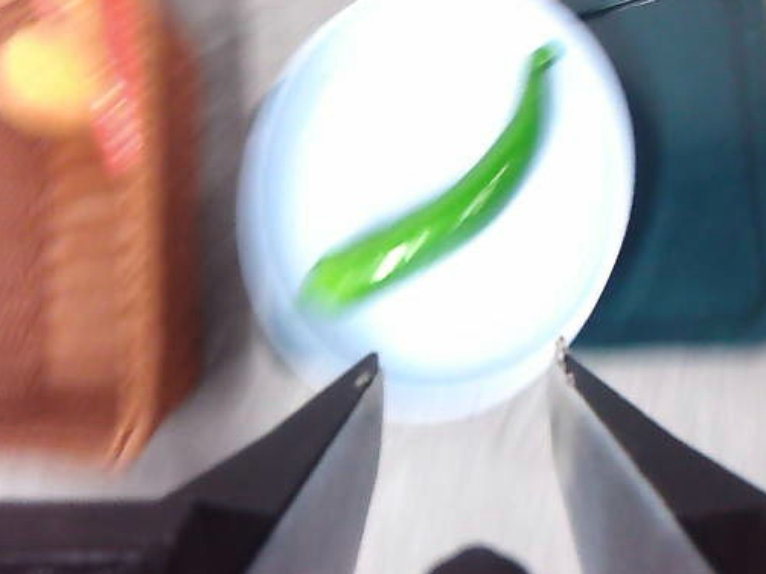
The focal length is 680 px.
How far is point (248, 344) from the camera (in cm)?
38.7
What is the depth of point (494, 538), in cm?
31.0
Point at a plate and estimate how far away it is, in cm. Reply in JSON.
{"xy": [399, 92], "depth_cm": 33.9}
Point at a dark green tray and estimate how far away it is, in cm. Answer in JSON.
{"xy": [707, 270], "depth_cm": 27.0}
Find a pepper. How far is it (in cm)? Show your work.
Pixel: (416, 239)
Endpoints: (330, 313), (544, 105)
Apparent size = sqrt((544 - 330)^2 + (313 - 105)^2) = 298 px
True size: about 13.8 cm
Depth = focal length * true size / apparent size = 680 * 13.8 / 298 = 31.5 cm
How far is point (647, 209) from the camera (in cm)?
28.2
